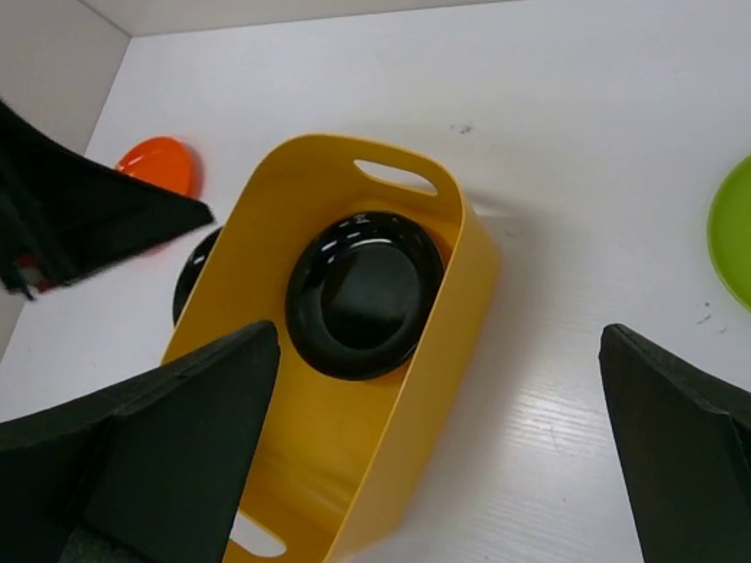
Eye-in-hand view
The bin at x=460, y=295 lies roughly 0.252 m from the fingertips.
